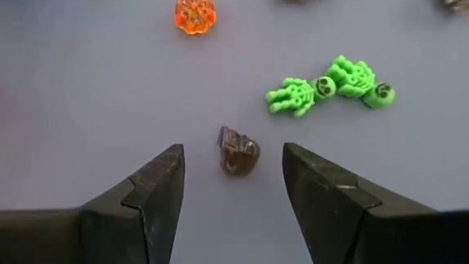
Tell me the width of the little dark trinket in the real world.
1.9 centimetres

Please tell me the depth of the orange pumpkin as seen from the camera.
14.3 centimetres

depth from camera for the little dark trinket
12.7 centimetres

